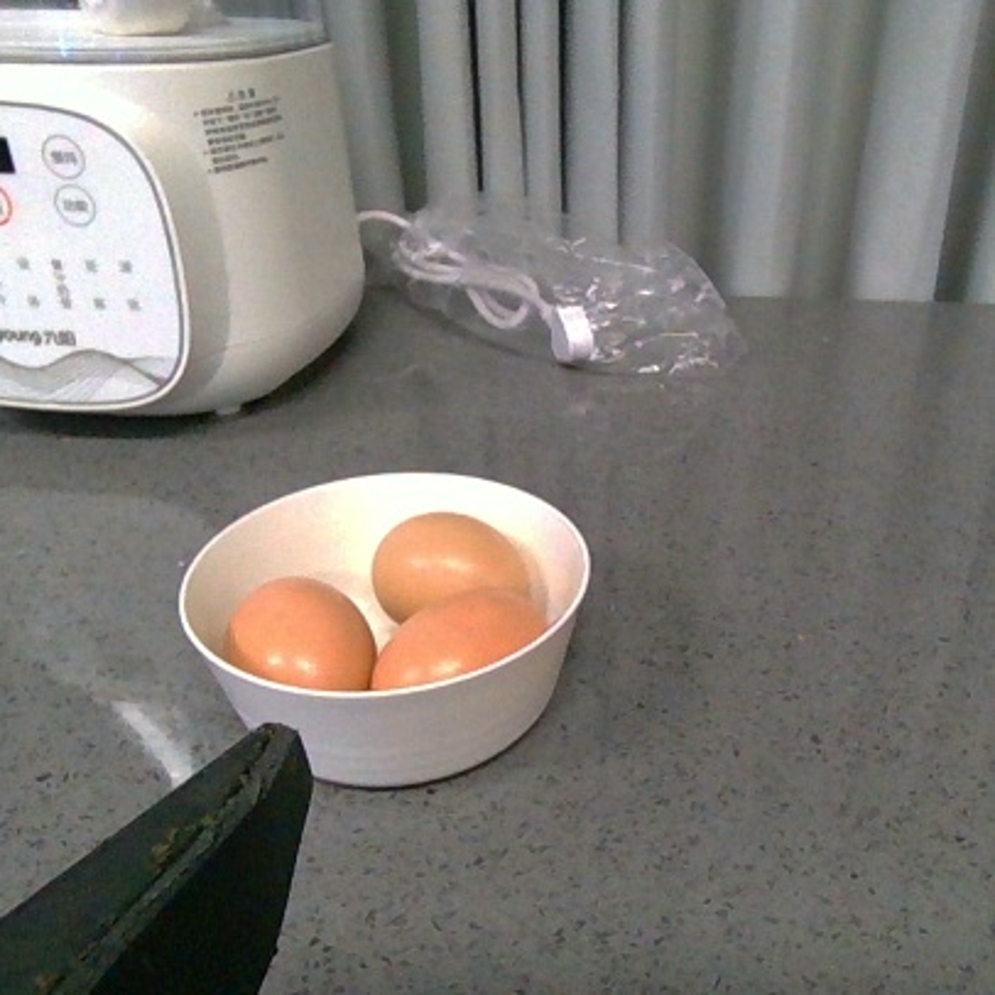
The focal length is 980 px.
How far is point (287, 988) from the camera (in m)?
0.22
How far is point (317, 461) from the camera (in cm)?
45.7
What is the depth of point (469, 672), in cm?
24.9
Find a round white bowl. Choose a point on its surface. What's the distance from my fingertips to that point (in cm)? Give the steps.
Where the fingertips would meet: pixel (684, 755), depth ≈ 10.0 cm
Round white bowl: pixel (405, 733), depth ≈ 25.4 cm
Forward = object depth − fingertip depth = 25.4 − 10.0 = 15.4 cm
Right of the fingertips ≈ -6.0 cm
Down from the fingertips ≈ 2.9 cm
Distance = √(forward² + right² + down²) = √(15.4² + (-6.0)² + 2.9²) = 16.8 cm
